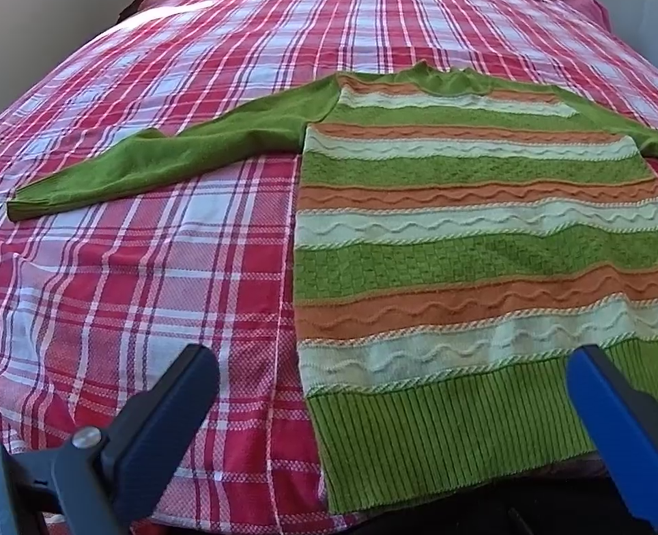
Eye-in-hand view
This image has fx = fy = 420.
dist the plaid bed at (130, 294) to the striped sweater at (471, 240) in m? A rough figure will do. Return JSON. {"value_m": 0.28}
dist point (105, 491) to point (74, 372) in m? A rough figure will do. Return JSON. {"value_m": 0.27}
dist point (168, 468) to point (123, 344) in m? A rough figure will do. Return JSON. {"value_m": 0.24}
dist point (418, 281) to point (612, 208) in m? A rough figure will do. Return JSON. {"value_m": 0.22}
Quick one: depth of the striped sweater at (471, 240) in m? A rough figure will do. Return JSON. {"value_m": 0.32}
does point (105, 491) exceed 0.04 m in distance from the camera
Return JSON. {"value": true}
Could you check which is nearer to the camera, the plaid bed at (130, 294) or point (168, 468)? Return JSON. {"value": "point (168, 468)"}
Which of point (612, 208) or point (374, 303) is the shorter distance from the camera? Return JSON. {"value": "point (374, 303)"}
